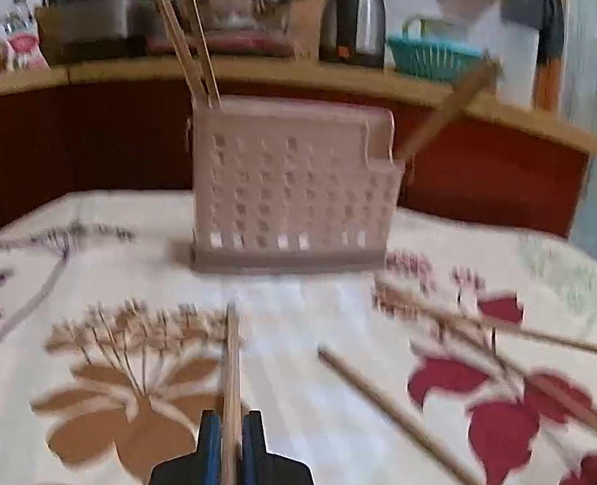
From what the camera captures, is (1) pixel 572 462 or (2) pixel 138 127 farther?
(2) pixel 138 127

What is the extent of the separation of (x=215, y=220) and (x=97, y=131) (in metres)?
0.713

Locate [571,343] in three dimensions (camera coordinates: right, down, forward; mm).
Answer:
(257, 80, 347)

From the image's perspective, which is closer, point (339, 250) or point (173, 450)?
point (173, 450)

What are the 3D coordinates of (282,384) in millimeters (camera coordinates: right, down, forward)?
(-9, 86, 260)

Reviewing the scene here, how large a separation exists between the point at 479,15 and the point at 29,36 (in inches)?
50.15

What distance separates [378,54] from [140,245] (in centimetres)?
72.0

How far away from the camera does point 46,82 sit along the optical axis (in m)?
0.804

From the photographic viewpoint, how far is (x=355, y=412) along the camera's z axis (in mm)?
245

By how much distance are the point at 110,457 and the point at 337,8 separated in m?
0.906

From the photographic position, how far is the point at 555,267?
522mm

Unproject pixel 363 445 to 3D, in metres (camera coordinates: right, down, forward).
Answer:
(0.038, 0.108, 0.221)

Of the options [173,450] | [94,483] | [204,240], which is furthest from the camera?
[204,240]

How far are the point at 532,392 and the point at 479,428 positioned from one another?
72 millimetres

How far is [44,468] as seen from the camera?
0.170 m

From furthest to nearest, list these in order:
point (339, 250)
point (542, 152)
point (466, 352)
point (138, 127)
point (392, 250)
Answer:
point (138, 127) > point (542, 152) > point (392, 250) > point (339, 250) > point (466, 352)

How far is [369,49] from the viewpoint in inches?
34.59

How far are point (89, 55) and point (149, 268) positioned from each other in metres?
0.879

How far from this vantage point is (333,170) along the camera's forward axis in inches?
14.32

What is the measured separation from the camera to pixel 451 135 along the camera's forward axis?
0.744 m

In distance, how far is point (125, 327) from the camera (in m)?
0.292

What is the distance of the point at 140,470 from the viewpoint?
0.603ft

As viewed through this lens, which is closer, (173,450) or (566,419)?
(173,450)
